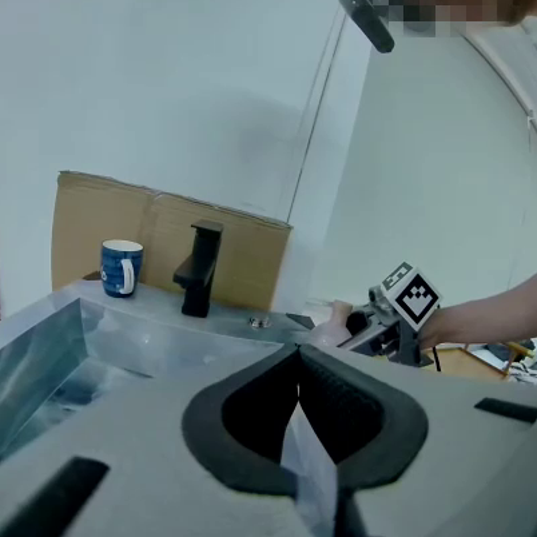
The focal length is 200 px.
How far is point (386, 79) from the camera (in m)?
0.683
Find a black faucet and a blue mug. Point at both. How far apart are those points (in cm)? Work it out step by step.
Black faucet: pixel (195, 275), depth ≈ 23.5 cm
Blue mug: pixel (122, 257), depth ≈ 27.4 cm
Difference across the image ≈ 16.4 cm
Depth difference = 27.4 - 23.5 = 3.9 cm
Total distance = √(difference across the image² + depth difference²) = √(16.4² + 3.9²) = 16.9 cm
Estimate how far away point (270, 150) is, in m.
0.439
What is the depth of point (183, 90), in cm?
37.1
